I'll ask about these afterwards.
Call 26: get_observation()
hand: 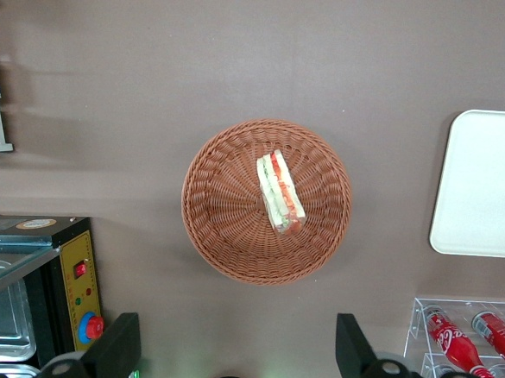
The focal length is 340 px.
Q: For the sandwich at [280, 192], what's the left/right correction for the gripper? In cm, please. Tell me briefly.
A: Should be 3.9 cm to the right.
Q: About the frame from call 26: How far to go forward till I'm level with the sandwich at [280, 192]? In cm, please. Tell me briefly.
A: Looks like 37.9 cm.
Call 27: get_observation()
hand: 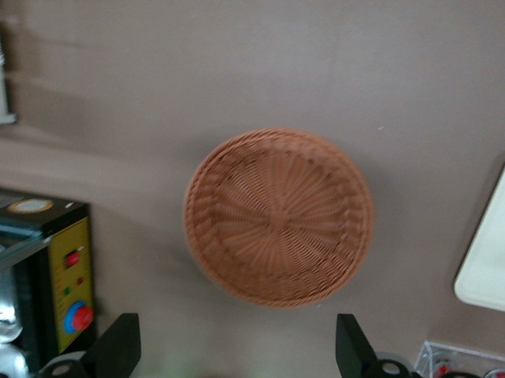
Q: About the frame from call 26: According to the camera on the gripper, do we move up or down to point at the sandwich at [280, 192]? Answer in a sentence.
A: Go up to aim at the sandwich at [280, 192].
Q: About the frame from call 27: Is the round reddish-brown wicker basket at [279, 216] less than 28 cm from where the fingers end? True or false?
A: false
